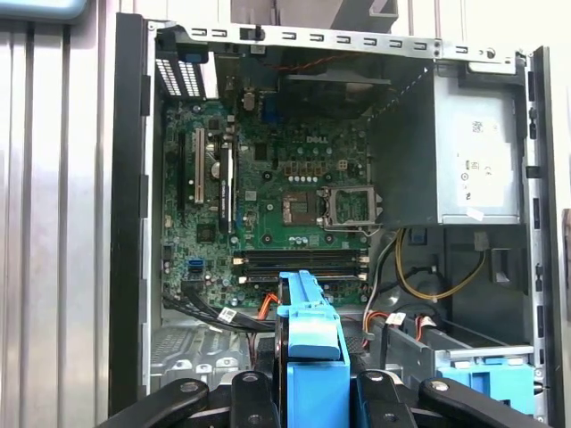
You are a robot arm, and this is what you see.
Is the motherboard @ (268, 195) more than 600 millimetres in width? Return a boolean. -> False
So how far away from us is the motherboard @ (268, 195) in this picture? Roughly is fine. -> 42 centimetres.
